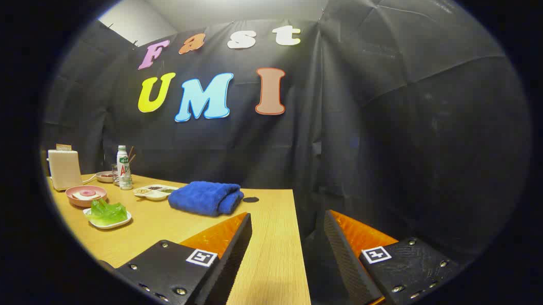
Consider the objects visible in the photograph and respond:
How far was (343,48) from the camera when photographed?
1.699 ft

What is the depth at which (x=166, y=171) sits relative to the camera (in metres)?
0.647

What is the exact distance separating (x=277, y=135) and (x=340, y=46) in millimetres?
511

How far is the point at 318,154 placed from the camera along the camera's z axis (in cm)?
61.5

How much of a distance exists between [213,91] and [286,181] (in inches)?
20.51

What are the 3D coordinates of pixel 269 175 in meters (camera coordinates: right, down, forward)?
(-0.009, 0.100, 0.621)

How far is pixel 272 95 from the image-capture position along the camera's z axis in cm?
63.2

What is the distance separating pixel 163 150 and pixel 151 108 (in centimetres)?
27.9

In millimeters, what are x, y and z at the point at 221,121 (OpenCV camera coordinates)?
(-202, -139, 639)

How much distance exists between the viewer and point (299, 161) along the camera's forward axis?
61.6 centimetres

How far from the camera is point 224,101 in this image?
2.094ft

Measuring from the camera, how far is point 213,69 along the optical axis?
0.649m

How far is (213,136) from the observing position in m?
0.641

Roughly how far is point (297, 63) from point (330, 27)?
260 millimetres

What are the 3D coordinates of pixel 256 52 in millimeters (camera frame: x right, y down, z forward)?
(-79, -502, 617)

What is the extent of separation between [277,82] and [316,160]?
39.2cm

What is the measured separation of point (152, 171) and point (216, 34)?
0.830 meters

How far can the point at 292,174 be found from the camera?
2.032 ft
